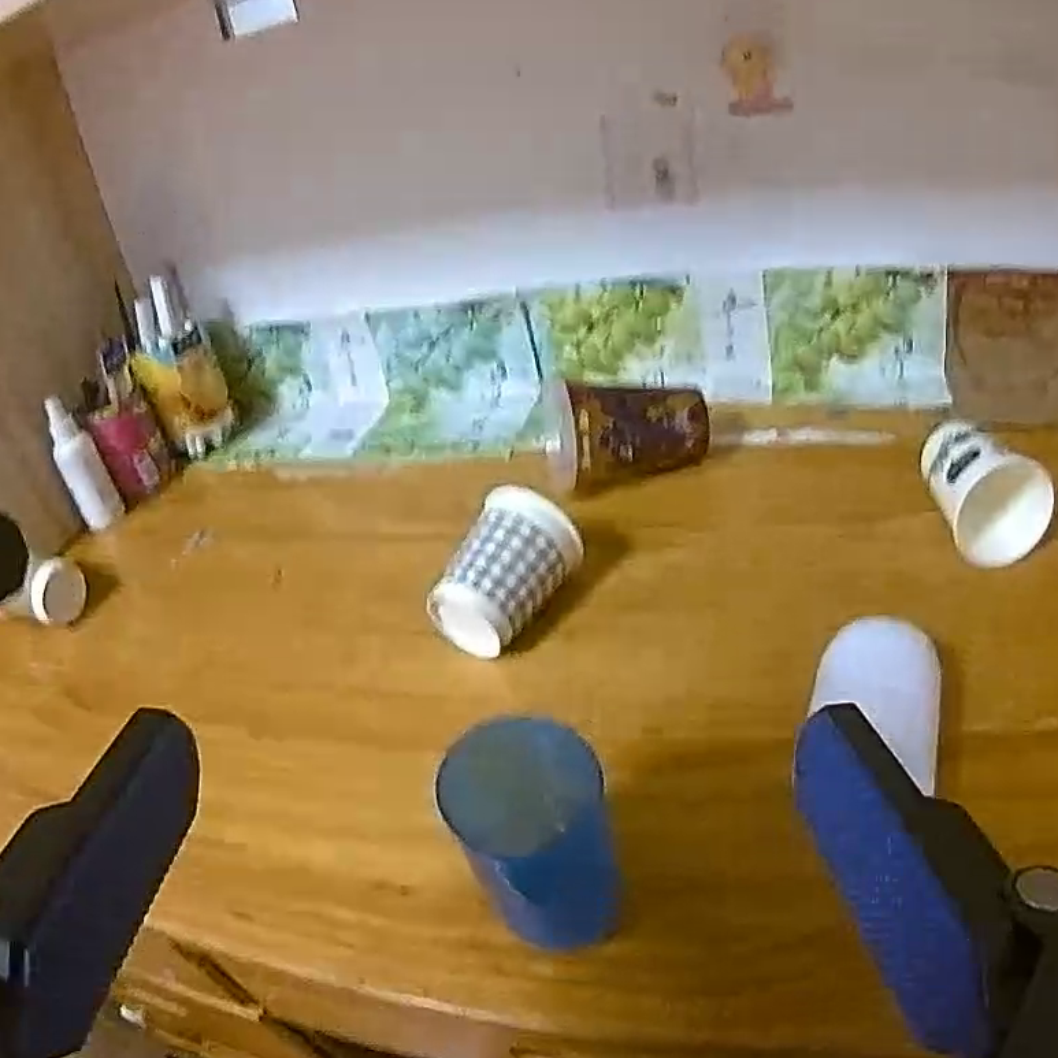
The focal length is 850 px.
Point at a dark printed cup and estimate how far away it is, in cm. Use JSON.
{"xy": [633, 433], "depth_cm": 58.6}
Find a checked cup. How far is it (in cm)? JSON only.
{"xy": [505, 570], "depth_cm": 48.8}
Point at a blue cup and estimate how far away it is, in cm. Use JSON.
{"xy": [533, 834], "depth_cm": 28.0}
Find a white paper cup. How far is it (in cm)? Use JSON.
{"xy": [988, 492], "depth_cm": 44.6}
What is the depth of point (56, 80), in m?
0.690
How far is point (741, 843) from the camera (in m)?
0.360
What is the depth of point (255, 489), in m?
0.737
